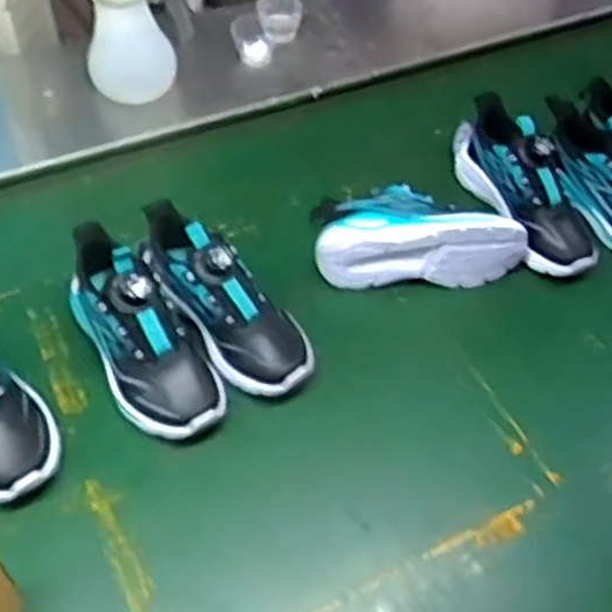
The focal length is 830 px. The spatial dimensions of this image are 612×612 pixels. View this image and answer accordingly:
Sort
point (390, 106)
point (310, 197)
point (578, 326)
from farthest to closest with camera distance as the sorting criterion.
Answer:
1. point (390, 106)
2. point (310, 197)
3. point (578, 326)

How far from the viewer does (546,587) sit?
2.405 ft

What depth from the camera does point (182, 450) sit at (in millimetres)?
809

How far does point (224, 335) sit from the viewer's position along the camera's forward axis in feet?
2.69

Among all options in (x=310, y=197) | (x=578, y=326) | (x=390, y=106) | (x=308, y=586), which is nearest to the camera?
(x=308, y=586)

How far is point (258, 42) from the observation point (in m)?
1.12

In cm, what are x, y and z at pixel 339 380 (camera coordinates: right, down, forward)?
(3.4, 7.5, 84.2)

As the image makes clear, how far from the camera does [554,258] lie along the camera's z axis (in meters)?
0.91

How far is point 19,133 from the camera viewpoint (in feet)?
3.91

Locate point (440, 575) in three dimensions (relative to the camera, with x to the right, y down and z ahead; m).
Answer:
(0.119, 0.235, 0.738)

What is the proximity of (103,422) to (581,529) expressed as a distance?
0.46 m

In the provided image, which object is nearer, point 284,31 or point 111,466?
point 111,466

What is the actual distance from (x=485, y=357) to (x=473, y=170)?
25.4 cm

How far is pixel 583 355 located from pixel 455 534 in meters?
0.25

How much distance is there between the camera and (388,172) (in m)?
1.06

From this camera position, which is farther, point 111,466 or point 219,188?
point 219,188

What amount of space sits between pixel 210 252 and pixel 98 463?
0.736ft

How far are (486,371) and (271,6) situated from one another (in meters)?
0.60

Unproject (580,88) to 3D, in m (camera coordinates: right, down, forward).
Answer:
(0.346, -0.274, 1.014)

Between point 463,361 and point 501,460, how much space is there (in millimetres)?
111

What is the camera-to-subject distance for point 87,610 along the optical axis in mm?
721

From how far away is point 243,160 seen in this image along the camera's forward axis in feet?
3.39

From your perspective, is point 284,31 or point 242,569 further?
point 284,31
